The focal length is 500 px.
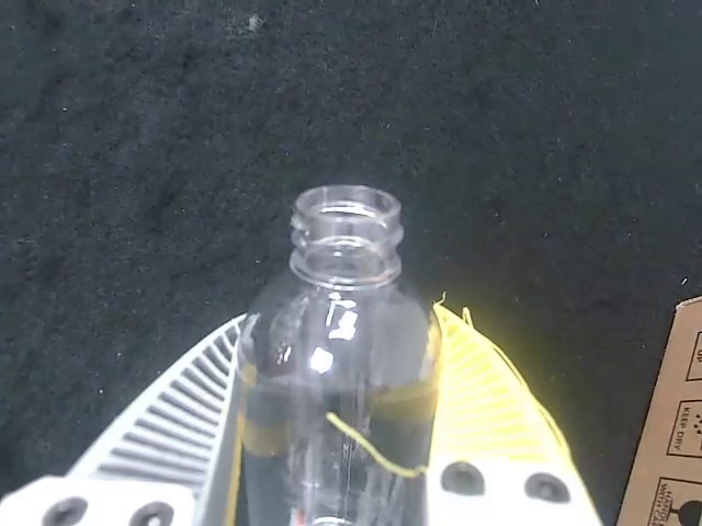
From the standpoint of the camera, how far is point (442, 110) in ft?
0.748

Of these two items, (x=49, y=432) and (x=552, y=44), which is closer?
(x=49, y=432)

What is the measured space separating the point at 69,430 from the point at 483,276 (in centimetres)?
16.1

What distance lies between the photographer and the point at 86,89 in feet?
0.645

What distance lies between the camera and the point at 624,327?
8.36 inches

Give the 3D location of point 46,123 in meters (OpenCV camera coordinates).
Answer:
(-0.111, -0.051, 0.190)

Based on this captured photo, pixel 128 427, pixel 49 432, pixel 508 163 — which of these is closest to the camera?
pixel 128 427

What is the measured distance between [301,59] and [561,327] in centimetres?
15.9

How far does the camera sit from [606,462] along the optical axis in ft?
0.634

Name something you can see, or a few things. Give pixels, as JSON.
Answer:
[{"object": "clear bottle", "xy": [344, 251]}]

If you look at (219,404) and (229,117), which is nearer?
(219,404)

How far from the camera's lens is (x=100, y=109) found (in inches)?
7.69

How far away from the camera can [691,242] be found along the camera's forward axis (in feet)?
0.765

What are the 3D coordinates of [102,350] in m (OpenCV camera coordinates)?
(-0.081, 0.032, 0.171)

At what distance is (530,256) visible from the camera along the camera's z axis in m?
0.215

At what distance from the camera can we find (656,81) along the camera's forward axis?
260mm

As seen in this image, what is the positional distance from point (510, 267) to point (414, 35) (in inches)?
4.66

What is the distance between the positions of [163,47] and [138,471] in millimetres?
178
